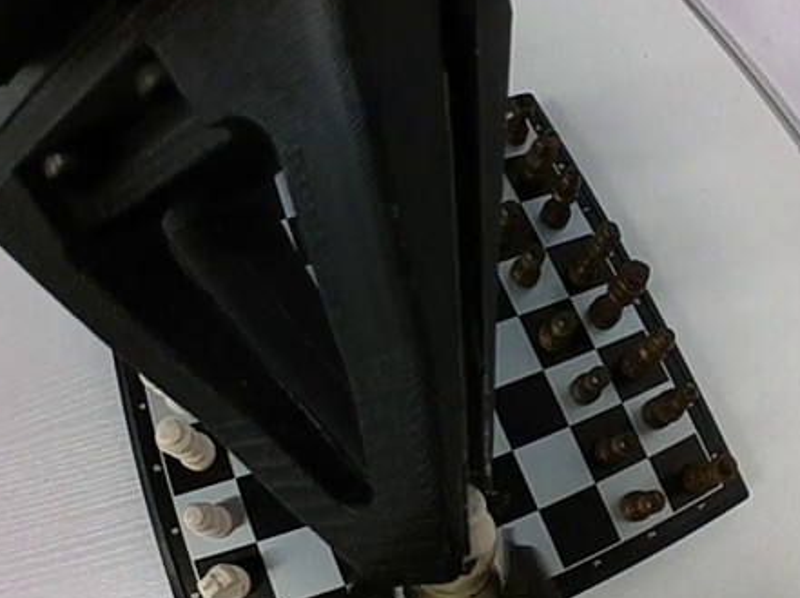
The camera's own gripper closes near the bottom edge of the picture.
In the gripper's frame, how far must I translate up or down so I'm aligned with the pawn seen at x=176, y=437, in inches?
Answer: Move 3.8 in down.
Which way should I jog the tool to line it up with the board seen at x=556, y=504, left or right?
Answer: Right for the board seen at x=556, y=504.
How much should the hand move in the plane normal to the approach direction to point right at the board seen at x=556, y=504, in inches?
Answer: Move 2.1 in right and 5.5 in down.
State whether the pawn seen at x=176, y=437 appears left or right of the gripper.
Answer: Left, judging by the image.
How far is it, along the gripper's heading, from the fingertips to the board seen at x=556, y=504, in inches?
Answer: About 5.4 in, forward only.
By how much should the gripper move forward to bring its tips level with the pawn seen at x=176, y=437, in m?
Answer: It's 0.135 m.
